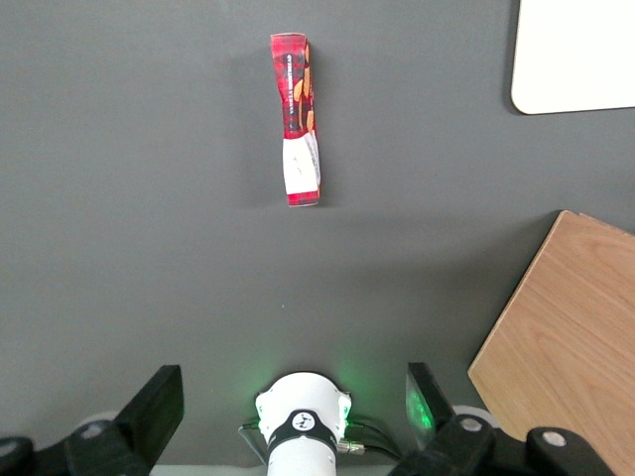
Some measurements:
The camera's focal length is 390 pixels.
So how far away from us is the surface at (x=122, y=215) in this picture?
630mm
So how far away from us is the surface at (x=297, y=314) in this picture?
701mm
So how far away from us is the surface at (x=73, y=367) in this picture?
736mm
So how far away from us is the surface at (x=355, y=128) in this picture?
586mm
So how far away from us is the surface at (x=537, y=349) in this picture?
574mm
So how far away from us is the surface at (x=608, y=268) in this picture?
509mm
